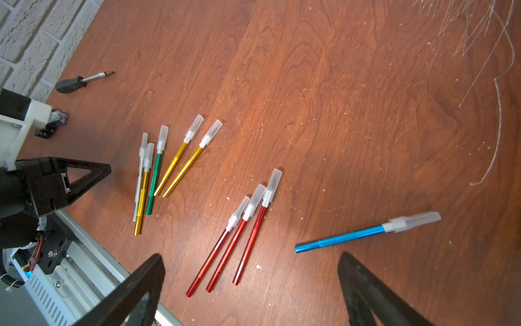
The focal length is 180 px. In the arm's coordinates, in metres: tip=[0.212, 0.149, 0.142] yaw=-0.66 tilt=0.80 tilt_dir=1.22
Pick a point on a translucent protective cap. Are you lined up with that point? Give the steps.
Translucent protective cap: pixel (275, 175)
Going straight down, the gripper lands at: (286, 238)
Offset right in the picture ≈ -0.011 m
Offset up in the picture ≈ 0.071 m
Picture right, in the arm's axes = (cos(yaw), sin(yaw)) = (cos(-0.66), sin(-0.66)) = (0.790, -0.613)
Picture up, in the arm's axes = (-sin(yaw), cos(yaw)) = (0.613, 0.790)
Move = offset right · picture right + offset up · picture up = -0.011 · (0.790, -0.613) + 0.071 · (0.613, 0.790) = (0.035, 0.063) m
Goal = tip + move = (0.212, 0.149) + (0.035, 0.063) = (0.247, 0.212) m
Length of the move = √(0.035² + 0.063²) = 0.072 m
Lined up (within 0.02 m)? 0.072 ≥ 0.02, so no
